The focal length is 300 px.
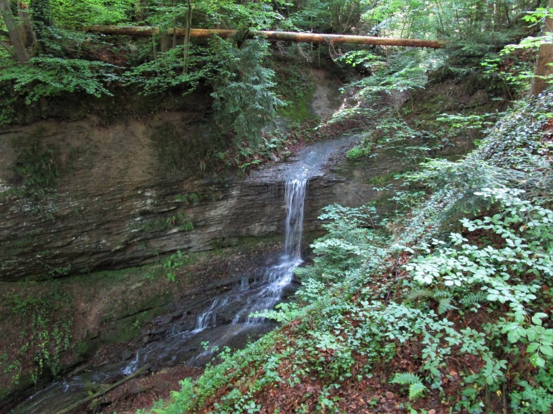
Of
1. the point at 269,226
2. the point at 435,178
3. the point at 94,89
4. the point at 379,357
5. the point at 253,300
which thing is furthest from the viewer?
the point at 269,226

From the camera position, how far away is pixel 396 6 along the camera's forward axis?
29.9 feet

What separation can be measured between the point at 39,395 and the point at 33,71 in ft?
23.1

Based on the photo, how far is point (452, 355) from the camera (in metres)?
2.74

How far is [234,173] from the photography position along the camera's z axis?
912 centimetres

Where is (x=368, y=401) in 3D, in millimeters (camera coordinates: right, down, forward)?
(842, 1791, 2744)

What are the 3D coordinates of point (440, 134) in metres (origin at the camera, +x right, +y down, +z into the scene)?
(4.66, -2.06, 8.45)

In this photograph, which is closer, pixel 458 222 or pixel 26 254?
pixel 458 222

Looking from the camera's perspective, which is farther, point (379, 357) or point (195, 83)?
point (195, 83)

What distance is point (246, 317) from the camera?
7.57 m

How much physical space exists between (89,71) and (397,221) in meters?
7.78

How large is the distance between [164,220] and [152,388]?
13.7ft

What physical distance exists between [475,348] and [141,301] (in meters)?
7.70

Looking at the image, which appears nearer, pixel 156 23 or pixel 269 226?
pixel 156 23

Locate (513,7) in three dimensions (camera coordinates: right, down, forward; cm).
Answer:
(648, -545, 815)

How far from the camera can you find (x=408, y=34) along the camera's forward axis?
1154 cm

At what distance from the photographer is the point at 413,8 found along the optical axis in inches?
368

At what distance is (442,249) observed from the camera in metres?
3.12

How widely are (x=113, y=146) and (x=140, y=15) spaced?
4.58m

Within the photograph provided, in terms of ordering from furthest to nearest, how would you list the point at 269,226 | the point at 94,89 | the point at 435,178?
the point at 269,226 > the point at 94,89 > the point at 435,178

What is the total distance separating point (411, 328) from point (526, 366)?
36.0 inches

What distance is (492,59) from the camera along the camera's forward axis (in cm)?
764

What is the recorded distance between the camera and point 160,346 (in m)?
7.27
